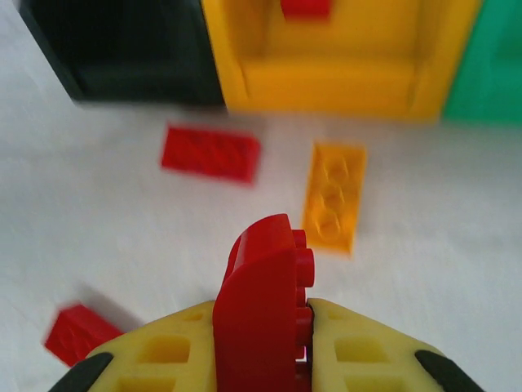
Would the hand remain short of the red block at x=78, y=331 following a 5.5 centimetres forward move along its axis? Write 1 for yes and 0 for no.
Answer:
1
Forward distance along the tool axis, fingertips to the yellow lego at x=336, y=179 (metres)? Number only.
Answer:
0.107
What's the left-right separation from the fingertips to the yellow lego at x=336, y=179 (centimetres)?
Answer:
right: 4.5
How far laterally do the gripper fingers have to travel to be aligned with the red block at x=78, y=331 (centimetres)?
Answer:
left: 13.1
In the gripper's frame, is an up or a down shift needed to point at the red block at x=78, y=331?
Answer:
down
